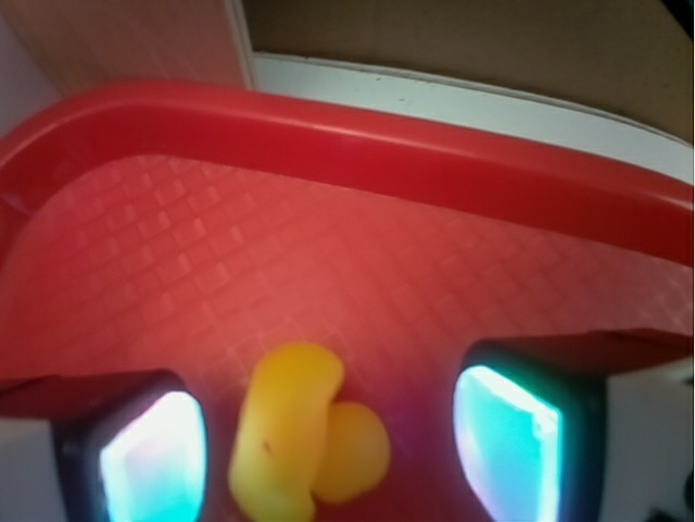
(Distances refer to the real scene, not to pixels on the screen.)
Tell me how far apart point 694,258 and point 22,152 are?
20.0 cm

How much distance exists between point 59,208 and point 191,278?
0.170 feet

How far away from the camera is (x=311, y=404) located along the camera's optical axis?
0.060m

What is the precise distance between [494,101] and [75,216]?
0.149 m

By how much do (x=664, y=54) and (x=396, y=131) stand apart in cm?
10.1

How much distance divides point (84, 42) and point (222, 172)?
0.054m

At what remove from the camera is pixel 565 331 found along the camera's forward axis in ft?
0.294

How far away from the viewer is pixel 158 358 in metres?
0.088

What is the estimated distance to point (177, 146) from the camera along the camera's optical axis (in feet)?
0.359

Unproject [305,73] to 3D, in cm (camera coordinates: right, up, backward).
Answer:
(-0.9, 7.4, -13.6)

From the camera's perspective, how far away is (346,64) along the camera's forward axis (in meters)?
0.137

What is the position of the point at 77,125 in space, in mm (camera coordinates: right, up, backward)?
(-76, 42, -102)

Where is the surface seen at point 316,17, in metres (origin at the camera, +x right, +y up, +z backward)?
(-0.005, 0.089, -0.124)

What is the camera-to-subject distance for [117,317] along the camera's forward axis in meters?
0.093

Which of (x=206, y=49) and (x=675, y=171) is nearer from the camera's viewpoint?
(x=206, y=49)

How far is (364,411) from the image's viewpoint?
6.9cm

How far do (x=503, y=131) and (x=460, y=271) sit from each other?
0.209 feet

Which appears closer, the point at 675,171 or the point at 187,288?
the point at 187,288

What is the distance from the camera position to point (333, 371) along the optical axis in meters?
0.064

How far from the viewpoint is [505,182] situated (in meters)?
0.095
